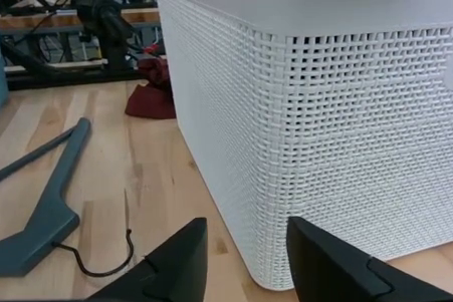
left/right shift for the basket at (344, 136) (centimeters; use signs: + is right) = 5.4
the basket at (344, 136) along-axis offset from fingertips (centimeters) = 7.9
